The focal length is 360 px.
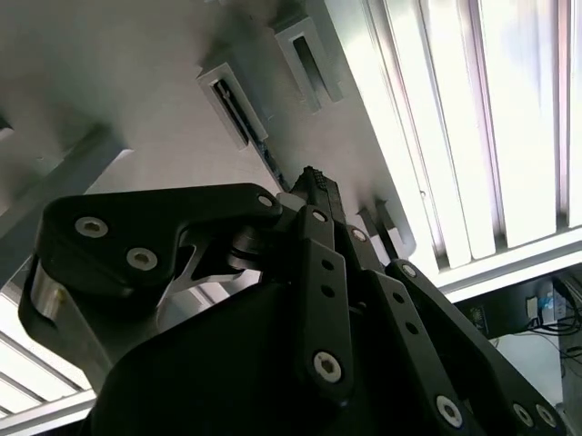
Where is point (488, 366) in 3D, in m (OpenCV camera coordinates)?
(0.049, 0.038, 0.088)

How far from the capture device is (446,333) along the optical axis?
10.3 cm

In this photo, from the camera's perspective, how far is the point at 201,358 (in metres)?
0.064

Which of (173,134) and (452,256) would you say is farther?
(452,256)

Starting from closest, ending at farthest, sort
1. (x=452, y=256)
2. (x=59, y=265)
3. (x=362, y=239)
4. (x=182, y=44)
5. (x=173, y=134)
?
(x=59, y=265) < (x=362, y=239) < (x=182, y=44) < (x=173, y=134) < (x=452, y=256)

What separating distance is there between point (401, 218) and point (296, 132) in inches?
3.32

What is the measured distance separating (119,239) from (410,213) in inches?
7.14

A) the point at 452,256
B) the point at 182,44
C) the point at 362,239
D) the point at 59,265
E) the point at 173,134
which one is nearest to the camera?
the point at 59,265

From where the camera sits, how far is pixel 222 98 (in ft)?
0.485

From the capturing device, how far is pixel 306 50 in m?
0.144

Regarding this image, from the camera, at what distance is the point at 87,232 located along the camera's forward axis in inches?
2.94

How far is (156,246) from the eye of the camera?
0.080 m

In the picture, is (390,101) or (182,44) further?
(390,101)

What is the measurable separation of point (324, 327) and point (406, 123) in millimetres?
146

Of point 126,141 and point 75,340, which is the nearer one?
point 75,340

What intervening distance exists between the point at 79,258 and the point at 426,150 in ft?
0.586

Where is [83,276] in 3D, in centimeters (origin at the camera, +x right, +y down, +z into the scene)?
(-4.1, 1.2, 7.1)

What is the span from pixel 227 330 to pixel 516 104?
19.0 centimetres

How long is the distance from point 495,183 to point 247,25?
0.164 metres

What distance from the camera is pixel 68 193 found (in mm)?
137

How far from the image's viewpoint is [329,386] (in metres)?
0.062

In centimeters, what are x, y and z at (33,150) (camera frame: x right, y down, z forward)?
(-13.0, -3.3, 18.0)

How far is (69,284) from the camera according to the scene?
0.242 feet
